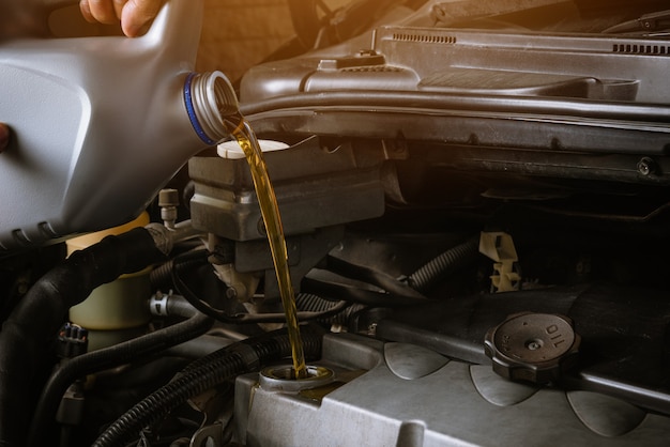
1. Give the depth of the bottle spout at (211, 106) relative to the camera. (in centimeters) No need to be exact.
87 cm.
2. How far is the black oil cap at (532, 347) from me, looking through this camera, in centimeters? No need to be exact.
It's roughly 94 cm from the lens.
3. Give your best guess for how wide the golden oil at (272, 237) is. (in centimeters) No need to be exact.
About 1 cm.
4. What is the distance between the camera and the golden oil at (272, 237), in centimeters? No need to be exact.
Roughly 97 cm from the viewpoint.
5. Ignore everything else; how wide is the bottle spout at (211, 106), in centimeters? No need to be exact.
About 4 cm across.
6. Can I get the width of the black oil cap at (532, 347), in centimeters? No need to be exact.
Around 6 cm, I'd say.
